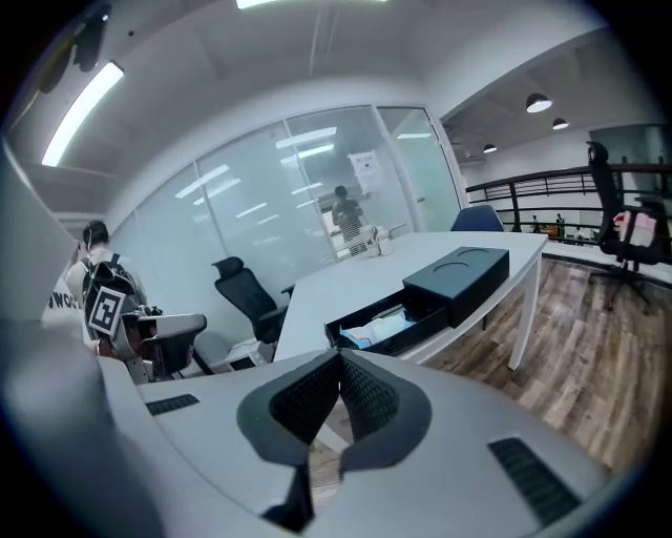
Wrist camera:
Less than 2 feet between the lens and pixel (258, 139)? Write 1 for yes and 0 for no.
Answer:
0
Find the distance between pixel (216, 311) and the camera. Measure in feet. Digits only.
Answer:
5.1
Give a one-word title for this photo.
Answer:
Office
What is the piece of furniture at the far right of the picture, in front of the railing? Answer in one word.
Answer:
Chair
how far is it the box at (466, 274) to pixel (309, 252)
Measure in feet. Digits only.
Answer:
5.0
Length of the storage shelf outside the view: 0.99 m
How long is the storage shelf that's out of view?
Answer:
0.99 m
Roughly how much farther back than the box at (466, 274) is pixel (313, 129) in feet? Digits only.
Answer:
3.7
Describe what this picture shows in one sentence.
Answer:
A wide-angle view from a gripper shows an office with a white table holding an open dark box, with chairs, a frosted glass wall and people in the background.
